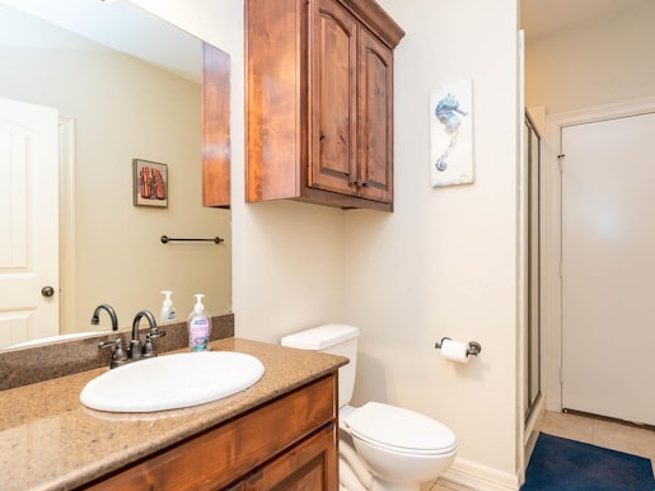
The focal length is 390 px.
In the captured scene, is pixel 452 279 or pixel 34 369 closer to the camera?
pixel 34 369

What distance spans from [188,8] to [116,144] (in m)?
0.58

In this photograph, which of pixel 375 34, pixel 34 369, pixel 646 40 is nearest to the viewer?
pixel 34 369

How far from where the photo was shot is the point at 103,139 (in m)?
1.18

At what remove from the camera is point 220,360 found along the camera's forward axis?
1.20 metres

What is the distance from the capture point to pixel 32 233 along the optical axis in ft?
3.28

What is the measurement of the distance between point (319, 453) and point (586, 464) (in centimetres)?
180

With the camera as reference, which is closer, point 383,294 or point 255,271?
point 255,271

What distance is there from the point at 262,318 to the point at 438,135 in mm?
1237

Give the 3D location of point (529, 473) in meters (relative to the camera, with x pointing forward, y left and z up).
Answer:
(2.00, -1.01, -1.15)

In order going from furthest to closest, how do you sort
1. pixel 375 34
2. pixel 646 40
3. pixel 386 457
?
pixel 646 40, pixel 375 34, pixel 386 457

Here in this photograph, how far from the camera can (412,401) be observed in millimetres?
2066

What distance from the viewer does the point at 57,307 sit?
1.05 m

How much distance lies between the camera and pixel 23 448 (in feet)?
2.04

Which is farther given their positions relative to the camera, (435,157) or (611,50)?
(611,50)

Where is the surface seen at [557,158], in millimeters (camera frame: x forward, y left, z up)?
(2824, -1600, 606)

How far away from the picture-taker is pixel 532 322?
243 cm

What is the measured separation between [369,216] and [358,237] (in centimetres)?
13

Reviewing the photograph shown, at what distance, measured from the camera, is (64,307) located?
1.07m

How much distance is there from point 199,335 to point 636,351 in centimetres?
278

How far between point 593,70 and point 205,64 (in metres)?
2.64

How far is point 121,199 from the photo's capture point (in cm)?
123

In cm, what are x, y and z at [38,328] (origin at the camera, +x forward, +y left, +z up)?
(100, 79, -23)
